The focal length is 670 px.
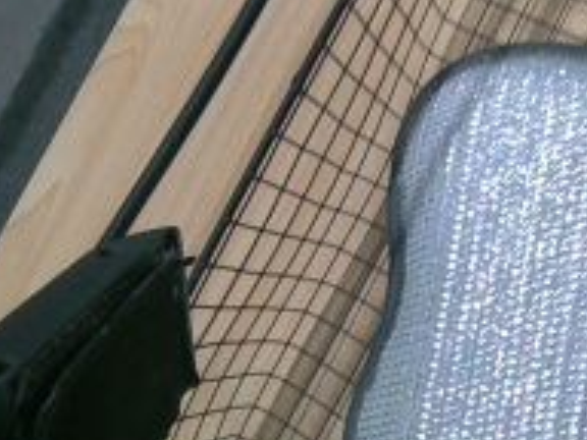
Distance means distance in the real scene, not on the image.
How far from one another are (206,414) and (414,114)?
0.148 metres

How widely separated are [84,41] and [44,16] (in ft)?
0.371

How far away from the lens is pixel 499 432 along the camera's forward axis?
7.64 inches

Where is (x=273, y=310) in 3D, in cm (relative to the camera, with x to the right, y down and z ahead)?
(-0.7, 3.6, 26.7)

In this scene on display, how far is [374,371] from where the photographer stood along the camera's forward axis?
219mm

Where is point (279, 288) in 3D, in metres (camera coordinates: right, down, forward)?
(-0.004, 0.027, 0.271)

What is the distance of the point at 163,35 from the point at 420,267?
177mm

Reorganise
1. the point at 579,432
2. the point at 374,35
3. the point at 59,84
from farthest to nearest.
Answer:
the point at 59,84
the point at 374,35
the point at 579,432

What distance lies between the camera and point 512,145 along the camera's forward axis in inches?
7.96

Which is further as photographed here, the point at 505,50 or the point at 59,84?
the point at 59,84

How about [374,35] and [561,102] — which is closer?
[561,102]

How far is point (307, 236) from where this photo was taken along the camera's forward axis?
0.266 metres

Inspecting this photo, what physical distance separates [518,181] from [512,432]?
3.03 inches

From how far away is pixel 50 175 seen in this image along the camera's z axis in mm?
337

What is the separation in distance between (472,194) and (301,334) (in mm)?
94

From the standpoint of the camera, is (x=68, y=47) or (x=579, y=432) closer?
(x=579, y=432)

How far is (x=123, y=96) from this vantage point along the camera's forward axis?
1.062 feet

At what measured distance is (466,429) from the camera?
0.652 ft

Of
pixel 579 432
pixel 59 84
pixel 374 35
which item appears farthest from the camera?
pixel 59 84

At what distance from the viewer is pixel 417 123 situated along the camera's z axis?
22.0 centimetres

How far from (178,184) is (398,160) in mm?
117

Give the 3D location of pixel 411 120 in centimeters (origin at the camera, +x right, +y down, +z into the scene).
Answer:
(4.0, -3.4, 22.2)

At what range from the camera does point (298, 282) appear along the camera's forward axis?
266 mm
